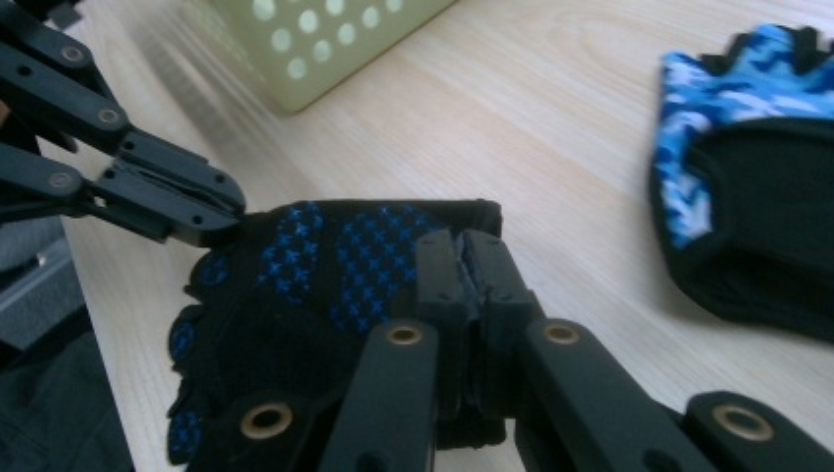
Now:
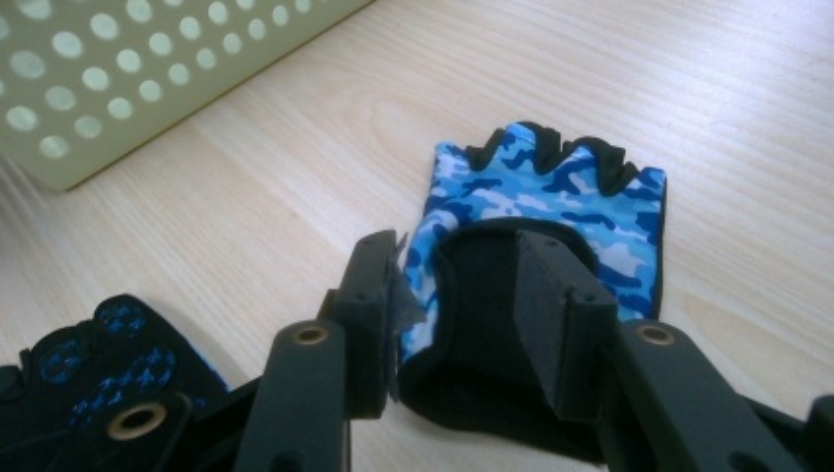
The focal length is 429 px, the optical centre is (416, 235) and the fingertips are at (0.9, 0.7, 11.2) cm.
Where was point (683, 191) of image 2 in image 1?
out of view
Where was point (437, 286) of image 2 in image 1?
[701, 180]
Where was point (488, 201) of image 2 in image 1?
[741, 103]
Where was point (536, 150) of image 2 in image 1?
[793, 50]
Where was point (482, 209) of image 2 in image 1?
[735, 111]
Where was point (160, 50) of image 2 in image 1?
out of view
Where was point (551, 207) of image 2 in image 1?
[819, 107]
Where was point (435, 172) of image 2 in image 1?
[666, 80]
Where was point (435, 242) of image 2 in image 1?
[687, 142]
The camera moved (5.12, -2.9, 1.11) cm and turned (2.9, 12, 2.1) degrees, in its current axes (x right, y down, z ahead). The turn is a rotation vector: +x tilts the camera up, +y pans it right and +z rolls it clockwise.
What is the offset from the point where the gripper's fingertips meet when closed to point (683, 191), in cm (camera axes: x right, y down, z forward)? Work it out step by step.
In image 1: out of view, so can't triangulate
Depth ≈ 16.9 cm
Right of the camera = (x − centre x) × depth / focal length = (683 − 416) × 16.9 / 429 = 10.5 cm
Down from the camera = (y − centre y) × depth / focal length = (191 − 235) × 16.9 / 429 = -1.7 cm
From the fingertips = (right, down, depth) − fingertips = (10.5, -1.7, 16.9) − (0.9, 0.7, 11.2) = (9.6, -2.4, 5.7) cm
Between the fingers? no
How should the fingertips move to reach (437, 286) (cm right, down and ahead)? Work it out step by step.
In image 1: (701, 180)
Lens distortion: small
Without the rotation = (701, 180) rotated by (-2.9, -12, -2.1) degrees = (583, 199)
Shift in x = 583 − 437 = 146 px
Pixels from centre = 583 − 416 = 167 px
Depth = (focal length × move right − pixels from centre × move ahead) / shift = (429 × 5.12 − 167 × 1.11) / 146 = (2196.48 − 185.37) / 146 = 2011.11 / 146 = 13.8 cm
Right of the camera = (x − centre x) × depth / focal length = (437 − 416) × 13.8 / 429 = 0.7 cm
Down from the camera = (y − centre y) × depth / focal length = (286 − 235) × 13.8 / 429 = 1.6 cm
From the fingertips = (right, down, depth) − fingertips = (0.7, 1.6, 13.8) − (0.9, 0.7, 11.2) = (-0.2, 0.9, 2.6) cm
Between the fingers? no
